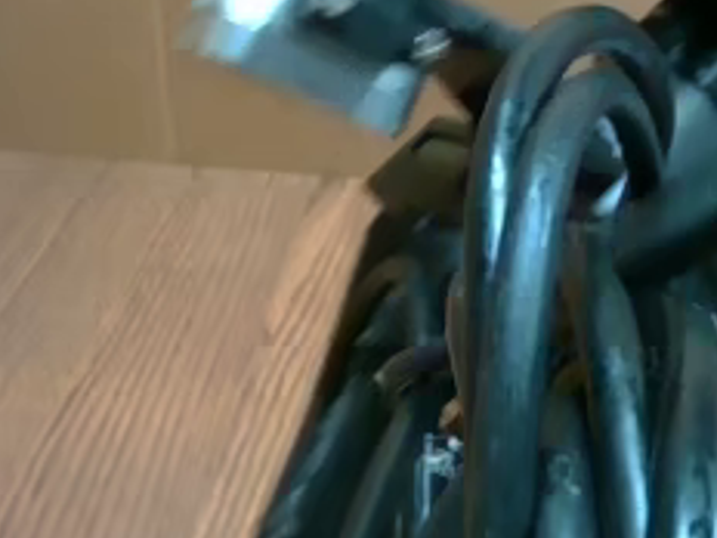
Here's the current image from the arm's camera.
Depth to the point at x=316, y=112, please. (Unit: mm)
Close to 1015 mm.

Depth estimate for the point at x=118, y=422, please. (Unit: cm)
It's about 76.9 cm away.

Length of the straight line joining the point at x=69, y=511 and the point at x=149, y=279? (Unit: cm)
About 25.1 cm, straight-line.

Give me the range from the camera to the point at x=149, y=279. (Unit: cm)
About 90.9 cm.

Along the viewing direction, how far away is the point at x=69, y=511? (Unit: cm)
70.3 cm.

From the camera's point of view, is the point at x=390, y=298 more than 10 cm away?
Yes

